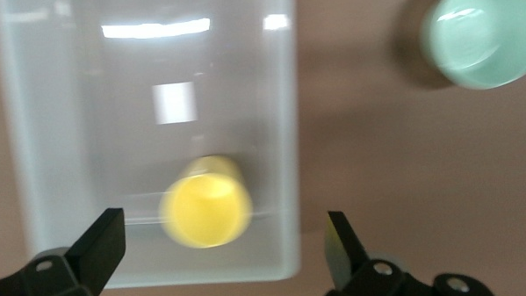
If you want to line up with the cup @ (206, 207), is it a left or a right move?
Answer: left
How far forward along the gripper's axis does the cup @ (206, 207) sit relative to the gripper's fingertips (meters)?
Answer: 0.184 m
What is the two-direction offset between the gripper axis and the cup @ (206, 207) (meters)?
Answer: left: 0.033 m; down: 0.065 m
